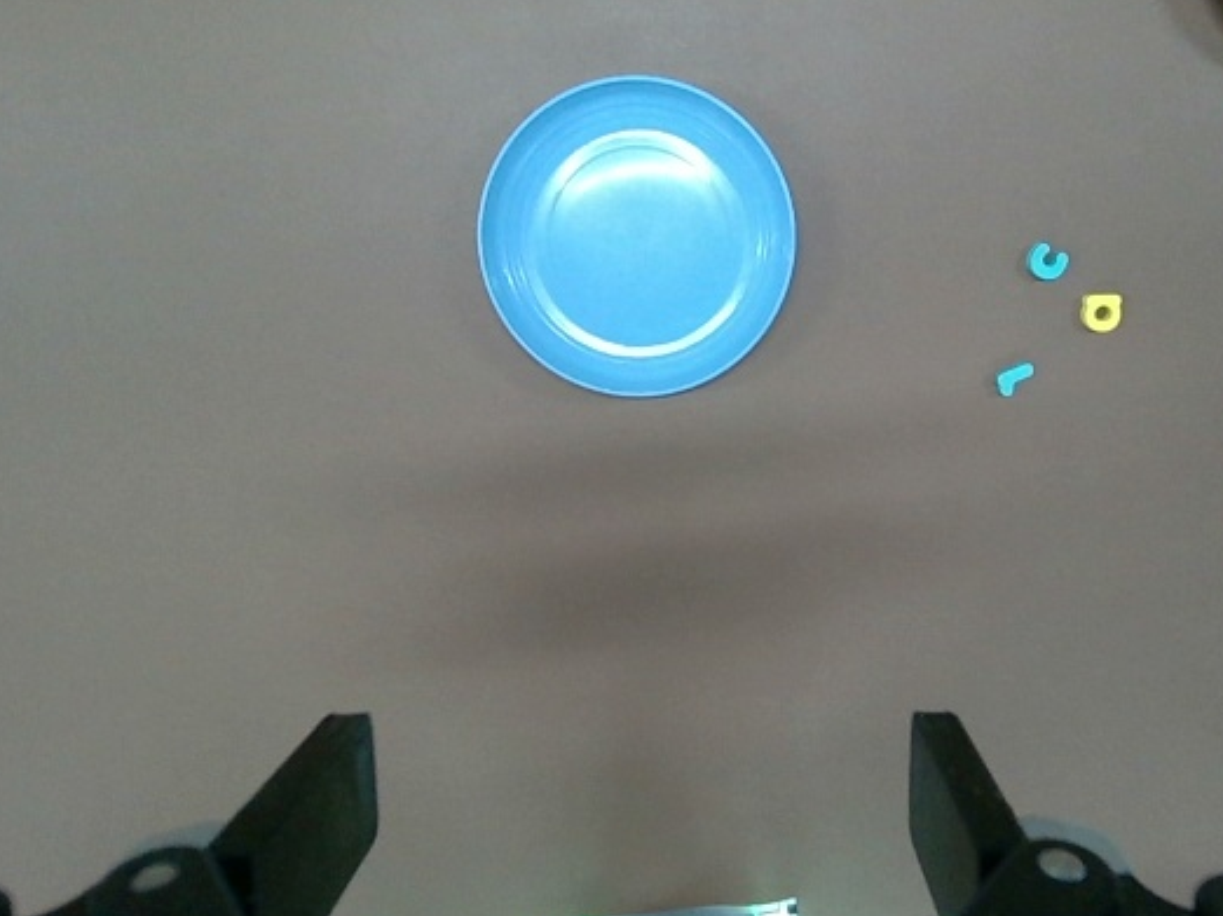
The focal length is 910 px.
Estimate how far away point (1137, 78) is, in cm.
58.6
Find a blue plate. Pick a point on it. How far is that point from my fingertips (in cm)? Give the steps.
Where the fingertips would meet: pixel (646, 733), depth: about 16.4 cm
Blue plate: pixel (636, 226), depth: about 58.2 cm
Forward = object depth - fingertip depth = 58.2 - 16.4 = 41.8 cm
Right of the fingertips: about -3.3 cm
Down from the fingertips: about -16.7 cm
Straight-line distance = sqrt(forward^2 + right^2 + down^2) = sqrt(41.8^2 + (-3.3)^2 + (-16.7)^2) = 45.1 cm
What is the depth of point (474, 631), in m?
0.632
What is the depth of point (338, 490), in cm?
61.0
